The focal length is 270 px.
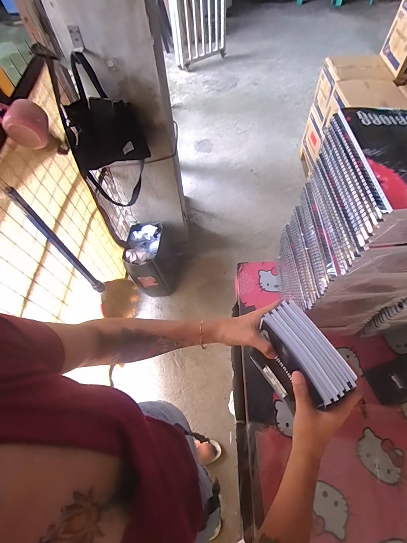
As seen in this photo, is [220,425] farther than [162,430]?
Yes

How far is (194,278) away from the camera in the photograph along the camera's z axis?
179.6 centimetres

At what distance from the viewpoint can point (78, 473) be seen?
22.2cm

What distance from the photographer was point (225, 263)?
1860 mm

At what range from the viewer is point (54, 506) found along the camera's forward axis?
0.638 ft

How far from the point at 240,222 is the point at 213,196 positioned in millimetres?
388

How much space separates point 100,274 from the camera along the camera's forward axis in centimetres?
120.9

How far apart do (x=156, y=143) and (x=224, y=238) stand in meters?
0.907

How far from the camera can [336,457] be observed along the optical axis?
0.480 metres

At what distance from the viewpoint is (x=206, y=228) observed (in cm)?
202.4

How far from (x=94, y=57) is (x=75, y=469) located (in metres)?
1.203

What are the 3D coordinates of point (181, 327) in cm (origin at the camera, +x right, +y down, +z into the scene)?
(-3.6, 10.0, 48.0)

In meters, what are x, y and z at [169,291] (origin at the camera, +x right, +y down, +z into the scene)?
(-0.200, 0.130, 1.696)

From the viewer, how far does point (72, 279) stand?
1012 millimetres

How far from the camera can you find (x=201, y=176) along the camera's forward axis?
243.0cm

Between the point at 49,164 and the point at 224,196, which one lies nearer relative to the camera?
the point at 49,164

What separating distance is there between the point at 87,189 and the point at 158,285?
0.704 meters

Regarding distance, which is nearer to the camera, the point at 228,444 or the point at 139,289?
the point at 228,444

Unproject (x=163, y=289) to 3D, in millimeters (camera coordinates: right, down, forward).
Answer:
(-238, 114, 1691)

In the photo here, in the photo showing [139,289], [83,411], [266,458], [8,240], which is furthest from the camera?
[139,289]

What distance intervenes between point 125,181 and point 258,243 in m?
0.960

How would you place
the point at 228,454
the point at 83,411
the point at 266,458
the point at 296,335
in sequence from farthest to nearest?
the point at 228,454 > the point at 266,458 > the point at 296,335 > the point at 83,411

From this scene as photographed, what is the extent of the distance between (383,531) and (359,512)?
0.135 ft
